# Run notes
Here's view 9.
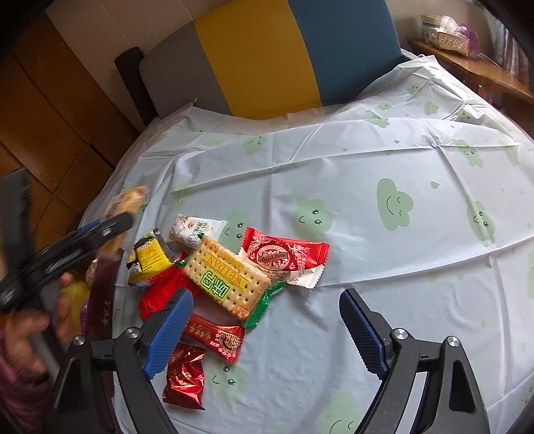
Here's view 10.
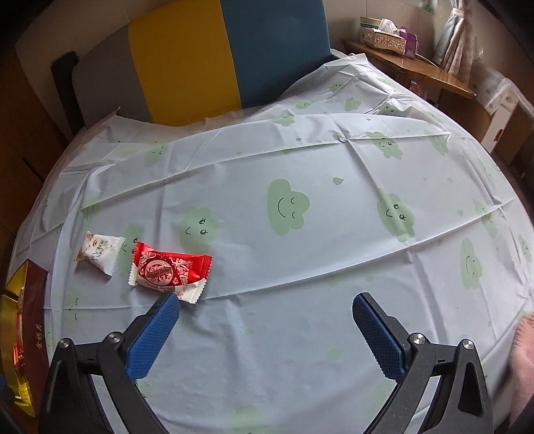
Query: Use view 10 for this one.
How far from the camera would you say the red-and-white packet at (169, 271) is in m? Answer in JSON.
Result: {"estimate_m": 0.175}
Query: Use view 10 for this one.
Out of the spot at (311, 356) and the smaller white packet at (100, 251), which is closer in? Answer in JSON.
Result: {"estimate": "spot at (311, 356)"}
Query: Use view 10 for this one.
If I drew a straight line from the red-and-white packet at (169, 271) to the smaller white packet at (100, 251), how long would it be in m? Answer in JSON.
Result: {"estimate_m": 0.119}
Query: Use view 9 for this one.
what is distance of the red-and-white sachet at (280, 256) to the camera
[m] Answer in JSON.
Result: {"estimate_m": 0.198}
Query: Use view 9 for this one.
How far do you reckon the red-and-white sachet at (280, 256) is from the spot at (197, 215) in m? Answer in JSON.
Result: {"estimate_m": 0.152}
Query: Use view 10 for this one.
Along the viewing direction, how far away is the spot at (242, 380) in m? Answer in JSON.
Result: {"estimate_m": 0.130}
